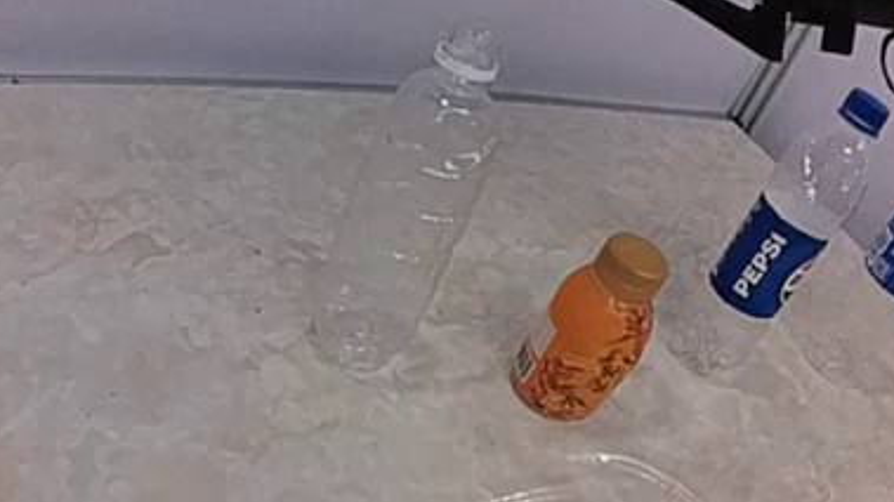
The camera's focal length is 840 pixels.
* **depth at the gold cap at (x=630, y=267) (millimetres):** 457
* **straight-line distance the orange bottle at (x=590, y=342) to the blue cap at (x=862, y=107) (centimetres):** 22.9
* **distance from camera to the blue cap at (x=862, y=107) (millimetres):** 485
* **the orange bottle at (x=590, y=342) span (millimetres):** 124
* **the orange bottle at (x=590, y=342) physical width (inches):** 2.5
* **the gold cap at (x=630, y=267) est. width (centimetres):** 4.1
